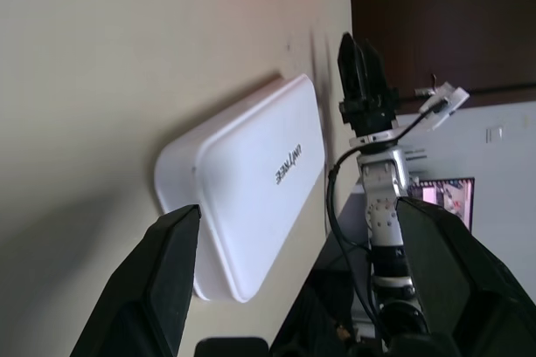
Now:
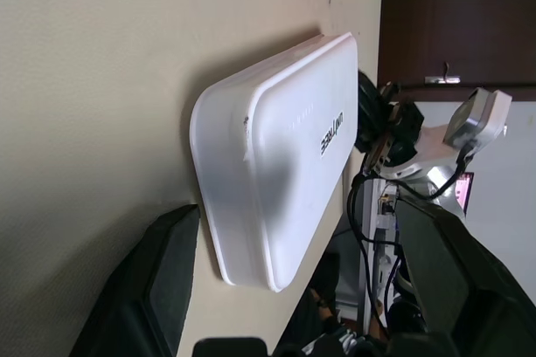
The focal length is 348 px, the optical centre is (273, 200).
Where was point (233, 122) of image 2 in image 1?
[184, 173]
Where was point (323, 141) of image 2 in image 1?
[278, 173]
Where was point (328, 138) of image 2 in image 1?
[284, 169]
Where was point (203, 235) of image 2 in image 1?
hidden
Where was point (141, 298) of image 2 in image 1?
on the gripper
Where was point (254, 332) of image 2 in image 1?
hidden
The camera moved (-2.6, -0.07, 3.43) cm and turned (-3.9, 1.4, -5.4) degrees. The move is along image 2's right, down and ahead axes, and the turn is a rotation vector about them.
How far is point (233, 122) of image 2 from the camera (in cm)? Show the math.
Same point in image 1: (184, 173)
Lens distortion: small
Corrected for the turn = (184, 173) rotated by (3.9, -1.4, 5.4) degrees = (178, 140)
Shift in x = 178 - 233 = -55 px
Pixels from centre = 178 - 273 = -95 px
Depth = (focal length · move right - pixels from centre · move ahead) / shift = (348 · (-2.6) - (-95) · 3.43) / (-55) = (-904.8 - (-325.85)) / (-55) = -578.95 / (-55) = 10.5 cm
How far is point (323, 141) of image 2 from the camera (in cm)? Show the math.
Same point in image 1: (278, 173)
Lens distortion: small
Corrected for the turn = (278, 173) rotated by (3.9, -1.4, 5.4) degrees = (273, 149)
Shift in x = 273 - 323 = -50 px
Pixels from centre = 273 - 273 = 0 px
Depth = (focal length · move right - pixels from centre · move ahead) / shift = (348 · (-2.6) - 0 · 3.43) / (-50) = (-904.8 - 0) / (-50) = -904.8 / (-50) = 18.1 cm
